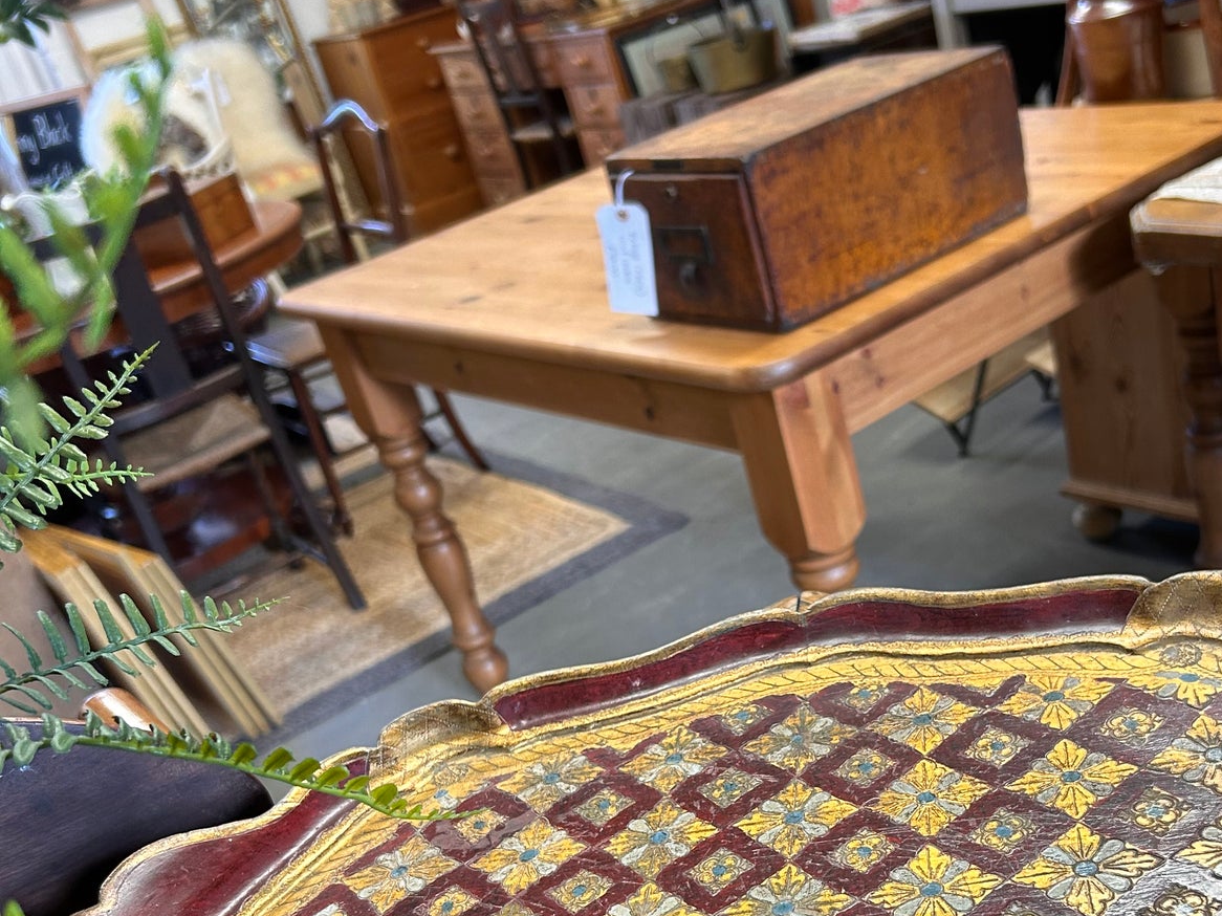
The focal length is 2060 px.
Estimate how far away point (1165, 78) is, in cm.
205.4
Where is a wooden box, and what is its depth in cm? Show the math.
Position in the image: (826, 184)
Opposite edges: (653, 249), (1017, 116)
Span in pixels = √((1017 − 653)² + (249 − 116)²) = 388 px
True span ≈ 31.0 cm
Depth = focal length × true span ÷ span in pixels = 2060 × 31.0 ÷ 388 = 164.6 cm
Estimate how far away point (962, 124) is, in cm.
168.9
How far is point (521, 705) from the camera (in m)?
1.366
